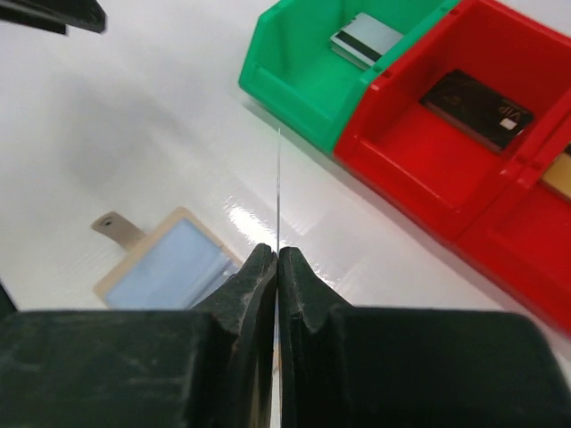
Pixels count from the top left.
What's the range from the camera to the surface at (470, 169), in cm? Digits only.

31.0

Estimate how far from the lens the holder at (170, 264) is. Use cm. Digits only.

30.0

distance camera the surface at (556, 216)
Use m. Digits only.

0.291

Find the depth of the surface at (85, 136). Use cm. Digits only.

36.9

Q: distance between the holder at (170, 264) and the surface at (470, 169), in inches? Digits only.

10.9

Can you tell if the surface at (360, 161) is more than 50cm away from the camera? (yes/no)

No

